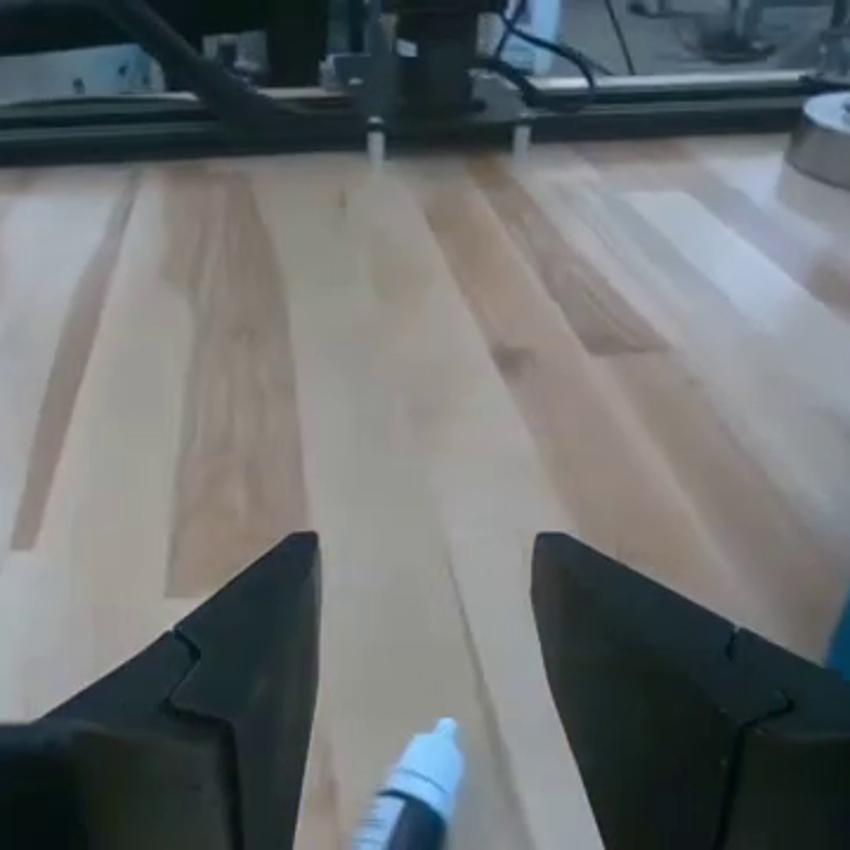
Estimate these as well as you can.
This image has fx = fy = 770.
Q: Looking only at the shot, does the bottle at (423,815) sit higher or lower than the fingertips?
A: lower
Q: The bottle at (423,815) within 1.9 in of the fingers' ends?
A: nope
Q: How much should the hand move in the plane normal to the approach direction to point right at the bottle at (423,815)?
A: right by 0.2 in, down by 3.2 in
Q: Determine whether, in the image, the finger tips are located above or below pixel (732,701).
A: above
